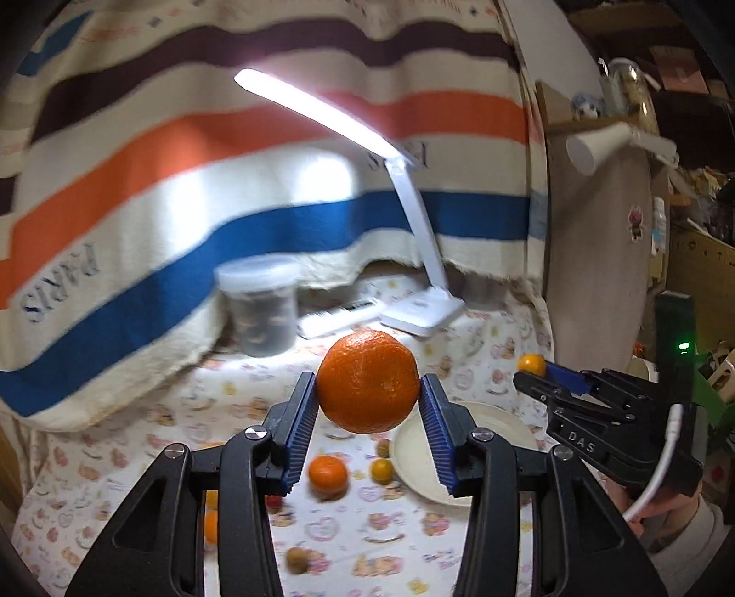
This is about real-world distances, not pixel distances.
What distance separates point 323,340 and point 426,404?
10.65 inches

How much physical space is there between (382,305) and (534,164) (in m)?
0.31

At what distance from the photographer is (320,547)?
0.21m

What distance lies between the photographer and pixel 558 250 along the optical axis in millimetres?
411

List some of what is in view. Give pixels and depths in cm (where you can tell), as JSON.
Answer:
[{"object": "large mandarin", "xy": [367, 381], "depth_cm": 10.4}, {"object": "plate", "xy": [413, 459], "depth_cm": 32.4}, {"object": "brown kiwi-like fruit", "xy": [297, 559]}, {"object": "tiny orange fruit", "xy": [382, 470], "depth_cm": 29.5}]

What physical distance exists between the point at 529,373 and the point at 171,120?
0.41 meters

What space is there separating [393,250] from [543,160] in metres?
0.28

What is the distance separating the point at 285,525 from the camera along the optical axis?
23.2 cm

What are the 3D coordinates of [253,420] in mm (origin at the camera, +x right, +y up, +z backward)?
(-144, -146, -320)

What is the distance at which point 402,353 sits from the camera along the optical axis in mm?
115

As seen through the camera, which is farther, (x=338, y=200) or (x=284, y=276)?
(x=338, y=200)

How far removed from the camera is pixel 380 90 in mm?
332

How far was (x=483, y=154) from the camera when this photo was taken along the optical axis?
0.994 ft

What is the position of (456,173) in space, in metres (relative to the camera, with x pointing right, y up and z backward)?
(0.117, 0.172, -0.324)

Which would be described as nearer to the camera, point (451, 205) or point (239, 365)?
point (239, 365)

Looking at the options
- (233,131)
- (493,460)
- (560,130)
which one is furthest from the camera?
(560,130)

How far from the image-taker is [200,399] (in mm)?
285

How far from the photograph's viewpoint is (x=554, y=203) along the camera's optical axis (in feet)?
1.30
